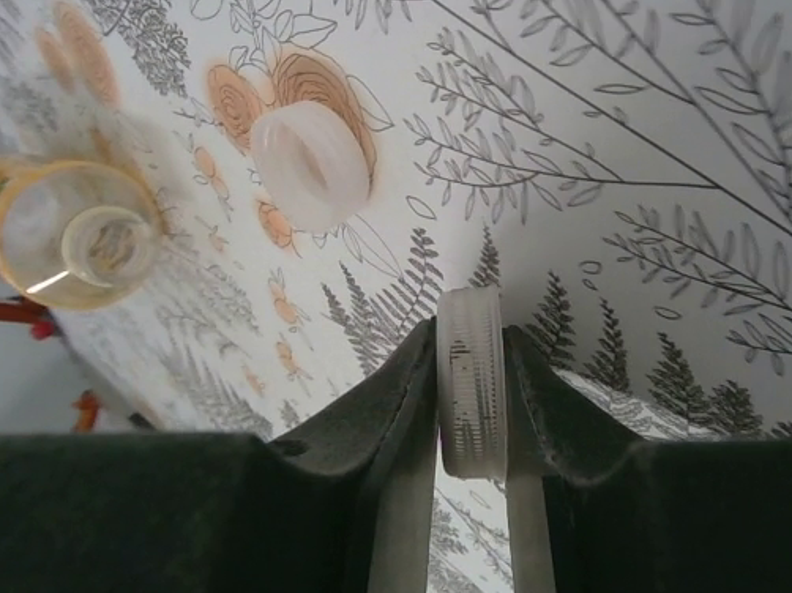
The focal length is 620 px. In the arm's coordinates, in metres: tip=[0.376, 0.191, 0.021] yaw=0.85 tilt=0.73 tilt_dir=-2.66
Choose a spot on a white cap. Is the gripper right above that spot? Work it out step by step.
White cap: at (303, 188)
Going straight down, the gripper lands at: (486, 321)
Error right in the picture ≈ -0.056 m
Error up in the picture ≈ 0.021 m
Picture right, in the arm's axes = (cos(yaw), sin(yaw)) = (cos(0.85), sin(0.85)) = (0.660, 0.751)
Picture up, in the arm's axes = (-sin(yaw), cos(yaw)) = (-0.751, 0.660)
Move = error right × picture right + error up × picture up = -0.056 × (0.660, 0.751) + 0.021 × (-0.751, 0.660) = (-0.053, -0.028) m
New position = tip + move = (0.376, 0.191) + (-0.053, -0.028) = (0.323, 0.163) m
Distance to move = √((-0.053)² + (-0.028)²) = 0.060 m
Lined up (within 0.02 m)? 0.060 ≥ 0.02, so no
